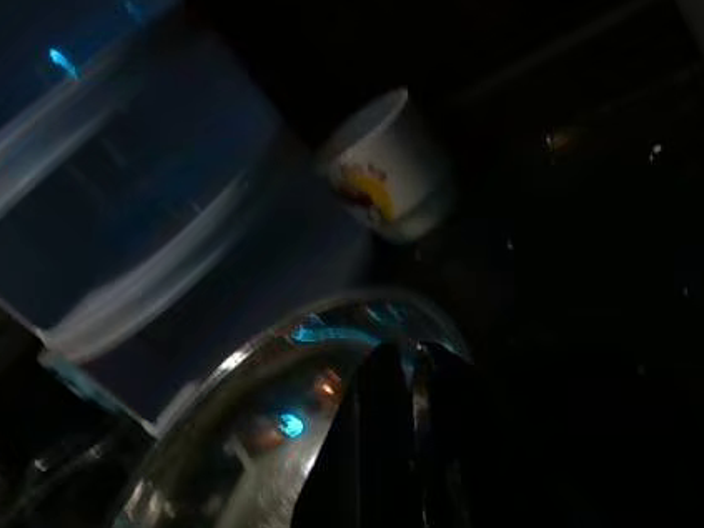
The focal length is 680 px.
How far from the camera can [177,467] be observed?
228 millimetres

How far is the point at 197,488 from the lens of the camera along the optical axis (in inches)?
8.83

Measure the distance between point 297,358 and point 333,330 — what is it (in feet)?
0.06

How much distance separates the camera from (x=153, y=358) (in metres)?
0.50

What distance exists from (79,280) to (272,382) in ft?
0.91

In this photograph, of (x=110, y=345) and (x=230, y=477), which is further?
(x=110, y=345)

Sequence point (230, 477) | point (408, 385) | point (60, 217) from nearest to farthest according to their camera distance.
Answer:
point (408, 385)
point (230, 477)
point (60, 217)

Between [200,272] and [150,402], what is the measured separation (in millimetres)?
135

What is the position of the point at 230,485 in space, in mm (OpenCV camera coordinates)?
(-40, 73, 221)

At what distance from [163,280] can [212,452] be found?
0.695ft

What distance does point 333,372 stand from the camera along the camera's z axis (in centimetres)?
20.9

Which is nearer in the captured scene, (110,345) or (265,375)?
(265,375)

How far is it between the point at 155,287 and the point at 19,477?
1.094ft

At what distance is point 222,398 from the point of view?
0.23m

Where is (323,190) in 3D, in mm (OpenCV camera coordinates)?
(-21, -56, 491)

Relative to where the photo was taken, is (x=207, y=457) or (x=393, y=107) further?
(x=393, y=107)

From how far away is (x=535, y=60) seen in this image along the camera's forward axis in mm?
446

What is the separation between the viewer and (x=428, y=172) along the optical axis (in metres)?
0.46

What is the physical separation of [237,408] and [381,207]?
0.26 m

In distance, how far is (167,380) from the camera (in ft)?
1.65

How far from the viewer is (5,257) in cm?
42.5

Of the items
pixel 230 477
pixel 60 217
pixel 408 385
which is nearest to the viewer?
pixel 408 385

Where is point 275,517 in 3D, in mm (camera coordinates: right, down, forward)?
(-24, 80, 210)
